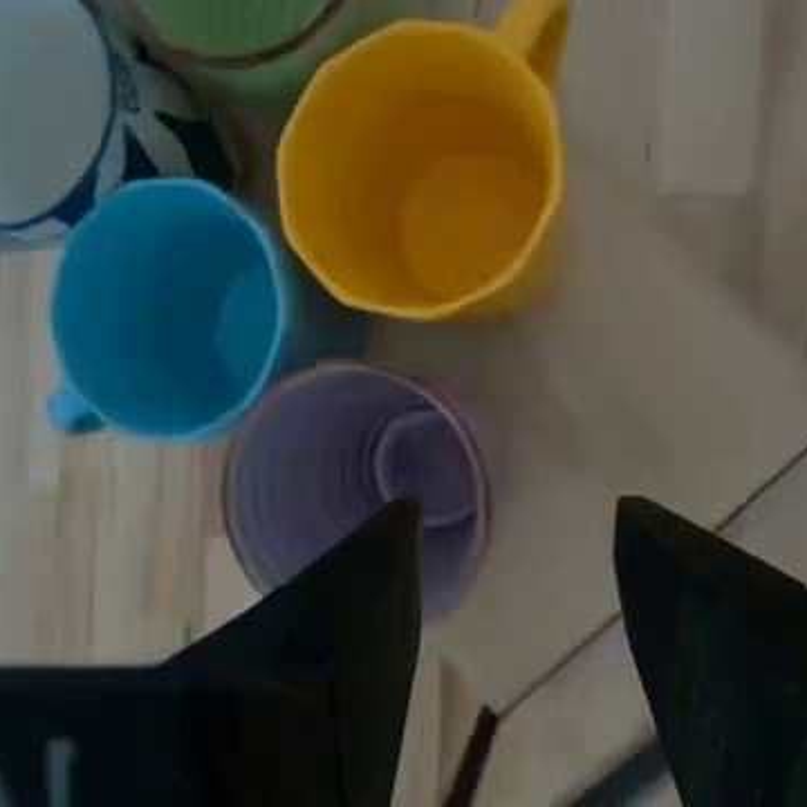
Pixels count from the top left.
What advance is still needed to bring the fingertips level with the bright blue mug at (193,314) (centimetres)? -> Approximately 19.9 cm.
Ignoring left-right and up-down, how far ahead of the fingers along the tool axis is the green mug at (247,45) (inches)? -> Looks like 5.8 in.
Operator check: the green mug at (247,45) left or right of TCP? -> left
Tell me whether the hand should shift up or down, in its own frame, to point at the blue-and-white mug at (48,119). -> Shift up.
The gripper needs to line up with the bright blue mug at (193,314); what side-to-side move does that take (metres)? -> That's 0.123 m left.
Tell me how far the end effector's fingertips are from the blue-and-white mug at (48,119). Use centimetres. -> 21.1 cm away.
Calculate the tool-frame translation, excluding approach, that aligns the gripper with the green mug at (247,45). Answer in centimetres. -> Go 7.7 cm left and 8.4 cm up.
